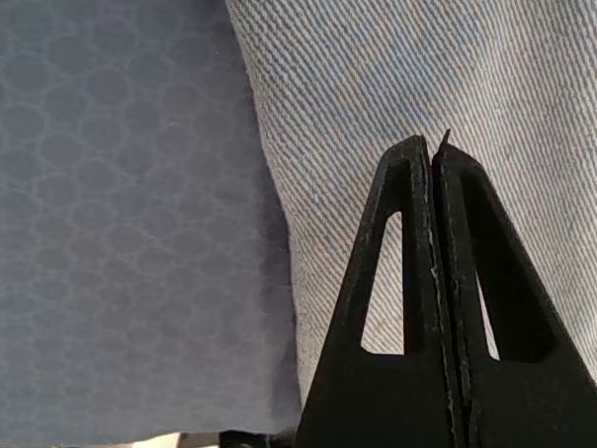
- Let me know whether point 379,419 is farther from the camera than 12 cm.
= Nope.
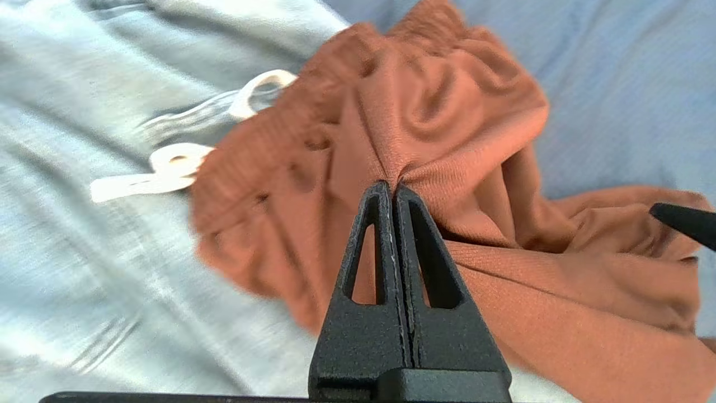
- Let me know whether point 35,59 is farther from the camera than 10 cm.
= Yep.
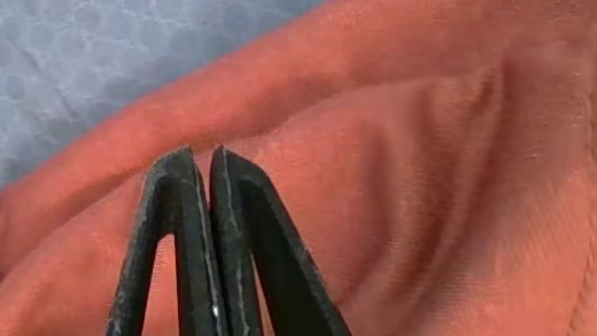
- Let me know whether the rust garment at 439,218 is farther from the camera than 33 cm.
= Nope.
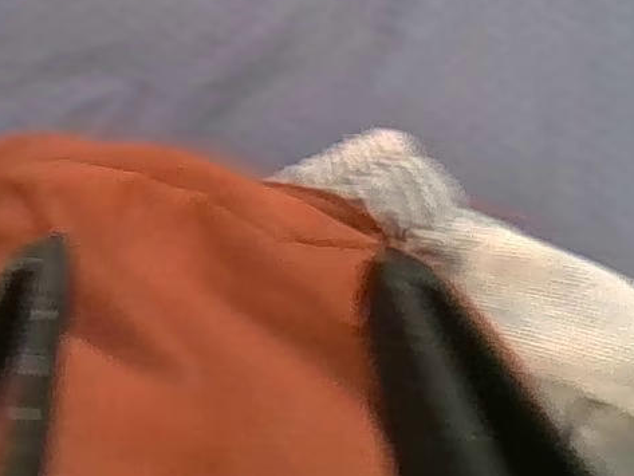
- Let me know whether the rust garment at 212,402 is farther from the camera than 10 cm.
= Yep.
